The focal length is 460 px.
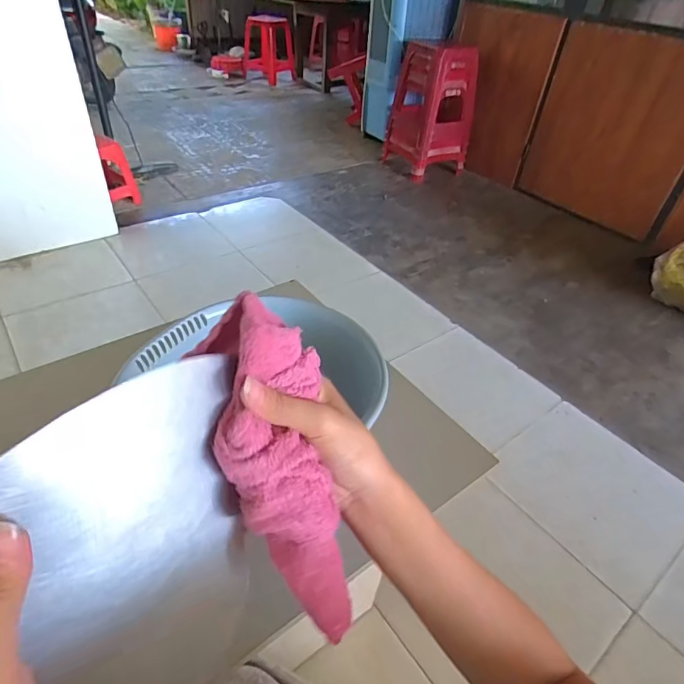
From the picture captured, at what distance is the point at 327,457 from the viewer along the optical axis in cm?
27.0

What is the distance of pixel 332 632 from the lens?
0.256 meters

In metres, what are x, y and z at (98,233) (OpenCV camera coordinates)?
(-0.933, -0.417, 1.760)

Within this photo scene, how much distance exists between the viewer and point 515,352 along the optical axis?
1.455 meters

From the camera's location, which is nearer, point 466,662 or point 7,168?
point 466,662

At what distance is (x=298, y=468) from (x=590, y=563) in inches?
38.51

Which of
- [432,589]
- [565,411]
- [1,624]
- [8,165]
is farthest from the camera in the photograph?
[8,165]

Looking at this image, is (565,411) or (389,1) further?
(389,1)

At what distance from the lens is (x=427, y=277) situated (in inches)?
67.98

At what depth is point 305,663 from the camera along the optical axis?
79.3cm

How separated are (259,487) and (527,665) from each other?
21.7 cm

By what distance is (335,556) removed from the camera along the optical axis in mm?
264

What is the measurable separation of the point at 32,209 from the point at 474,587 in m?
1.900

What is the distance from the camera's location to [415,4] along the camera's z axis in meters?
2.297

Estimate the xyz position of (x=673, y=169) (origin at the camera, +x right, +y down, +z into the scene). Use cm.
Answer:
(128.3, -66.8, 177.8)

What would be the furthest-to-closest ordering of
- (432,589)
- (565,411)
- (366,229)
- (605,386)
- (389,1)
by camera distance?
(389,1)
(366,229)
(605,386)
(565,411)
(432,589)

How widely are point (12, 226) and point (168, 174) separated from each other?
832mm

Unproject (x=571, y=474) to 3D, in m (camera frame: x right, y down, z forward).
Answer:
(0.548, 0.316, 1.098)

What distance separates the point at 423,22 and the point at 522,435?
2.200m

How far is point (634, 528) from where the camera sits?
1.031m

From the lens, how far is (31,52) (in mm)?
1438

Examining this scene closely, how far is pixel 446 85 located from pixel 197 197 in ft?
4.348

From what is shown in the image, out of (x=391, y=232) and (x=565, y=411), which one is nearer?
(x=565, y=411)
